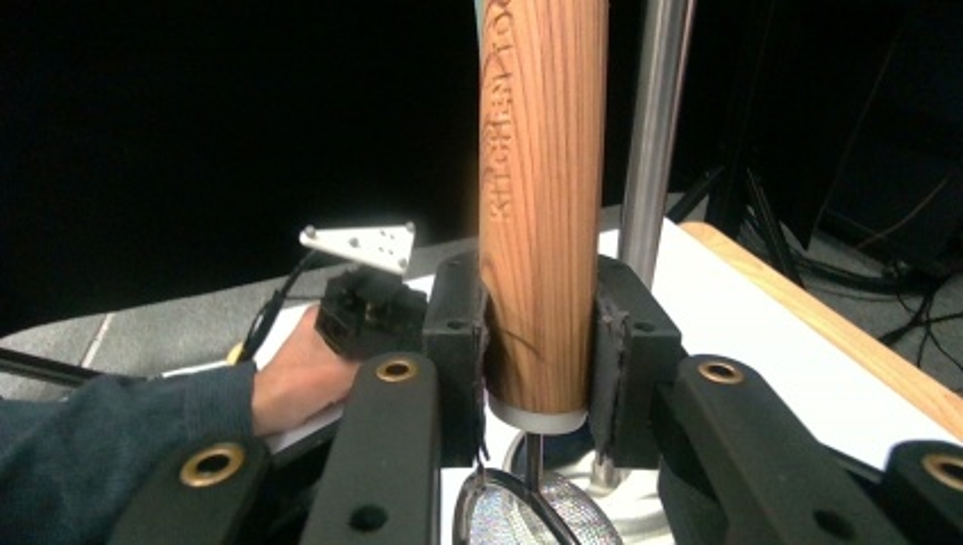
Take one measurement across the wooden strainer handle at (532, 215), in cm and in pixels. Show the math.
Physical size ≈ 2.1 cm
Edges: (480, 214), (596, 218)
Apparent size = √((596 - 480)² + (218 - 214)²) = 116 px
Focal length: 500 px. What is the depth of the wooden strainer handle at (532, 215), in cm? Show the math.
Depth = focal length · physical size / apparent size = 500 · 2.1 / 116 = 9.1 cm
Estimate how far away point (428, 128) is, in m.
1.21
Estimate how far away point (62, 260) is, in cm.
114.0
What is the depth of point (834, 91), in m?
1.18
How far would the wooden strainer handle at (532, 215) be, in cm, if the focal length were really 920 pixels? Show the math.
Depth = focal length · physical size / apparent size = 920 · 2.1 / 116 = 16.7 cm
